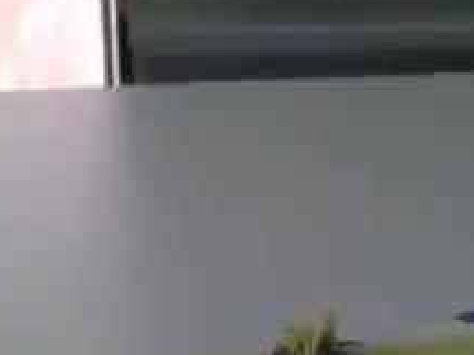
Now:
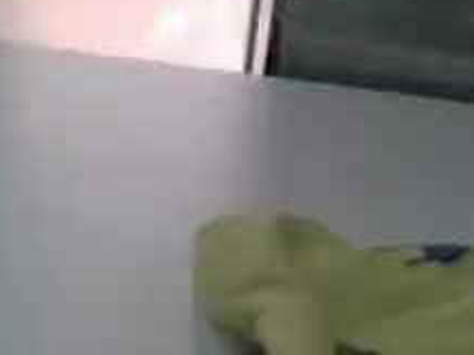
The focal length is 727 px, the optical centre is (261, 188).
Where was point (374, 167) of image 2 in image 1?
[218, 168]
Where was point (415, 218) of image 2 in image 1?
[260, 217]
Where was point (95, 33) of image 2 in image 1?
out of view
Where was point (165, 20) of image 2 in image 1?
[15, 27]
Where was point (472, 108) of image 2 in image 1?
[317, 83]
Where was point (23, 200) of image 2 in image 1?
out of view
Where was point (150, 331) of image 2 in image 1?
out of view
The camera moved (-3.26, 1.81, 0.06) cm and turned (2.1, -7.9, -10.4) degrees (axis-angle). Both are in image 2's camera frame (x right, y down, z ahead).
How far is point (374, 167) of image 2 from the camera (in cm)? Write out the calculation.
In image 1: (218, 168)
Lens distortion: small
Corrected for the turn = (218, 168) rotated by (-2.1, 7.9, 10.4) degrees = (320, 196)
Disparity in x = 320 - 374 = -54 px
Pixels from centre = 320 - 261 = 59 px
Depth = (focal length · move right - pixels from centre · move ahead) / disparity = (727 · (-3.26) - 59 · 0.06) / (-54) = (-2370.02 - 3.54) / (-54) = -2373.56 / (-54) = 44.0 cm
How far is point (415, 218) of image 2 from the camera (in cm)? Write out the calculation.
In image 1: (260, 217)
Lens distortion: small
Corrected for the turn = (260, 217) rotated by (-2.1, 7.9, 10.4) degrees = (353, 252)
Disparity in x = 353 - 415 = -62 px
Pixels from centre = 353 - 261 = 92 px
Depth = (focal length · move right - pixels from centre · move ahead) / disparity = (727 · (-3.26) - 92 · 0.06) / (-62) = (-2370.02 - 5.52) / (-62) = -2375.54 / (-62) = 38.3 cm
